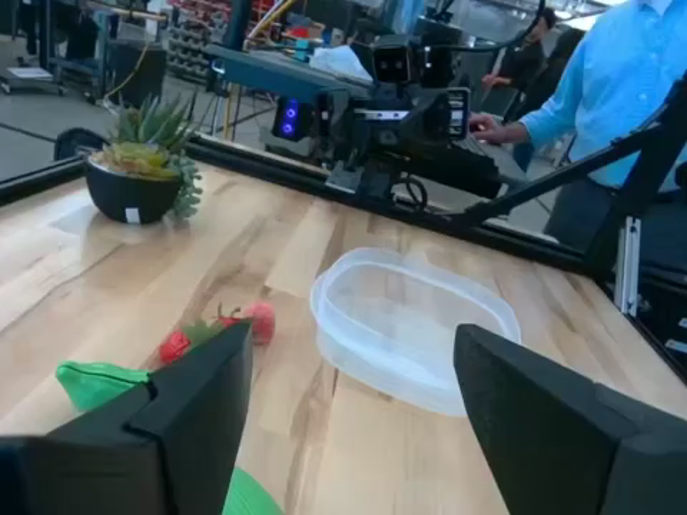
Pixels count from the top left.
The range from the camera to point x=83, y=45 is 311 centimetres.
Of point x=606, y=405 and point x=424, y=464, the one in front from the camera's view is point x=606, y=405.
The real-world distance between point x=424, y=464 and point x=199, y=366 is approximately 29 centimetres.
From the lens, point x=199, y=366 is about 8 centimetres away.
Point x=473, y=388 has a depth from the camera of 10 centimetres.
